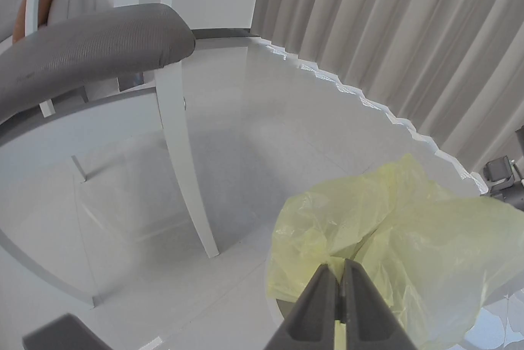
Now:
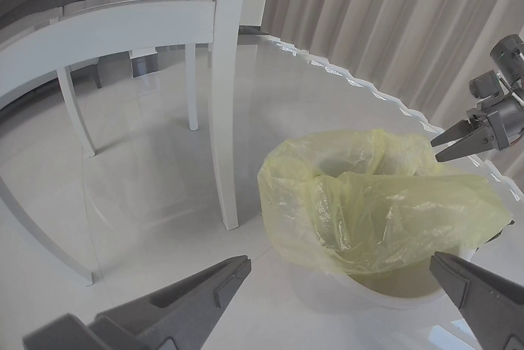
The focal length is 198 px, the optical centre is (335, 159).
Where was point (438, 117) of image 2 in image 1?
[427, 126]
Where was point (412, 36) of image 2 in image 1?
[401, 43]
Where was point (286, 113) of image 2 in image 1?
[269, 130]
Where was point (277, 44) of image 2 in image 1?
[267, 46]
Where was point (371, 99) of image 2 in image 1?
[359, 106]
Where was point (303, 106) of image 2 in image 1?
[287, 121]
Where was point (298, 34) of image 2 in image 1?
[288, 37]
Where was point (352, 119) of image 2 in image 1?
[336, 132]
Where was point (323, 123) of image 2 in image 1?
[306, 139]
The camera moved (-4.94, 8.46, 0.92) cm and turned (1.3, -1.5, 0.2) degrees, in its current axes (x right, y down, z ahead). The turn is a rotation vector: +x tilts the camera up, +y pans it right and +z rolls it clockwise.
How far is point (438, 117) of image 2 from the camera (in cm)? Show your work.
Same point in image 1: (427, 126)
Lens distortion: too large to triangulate
Estimated depth ≈ 116.7 cm
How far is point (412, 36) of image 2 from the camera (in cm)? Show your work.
Same point in image 1: (401, 43)
Lens distortion: too large to triangulate
Estimated depth ≈ 107.1 cm
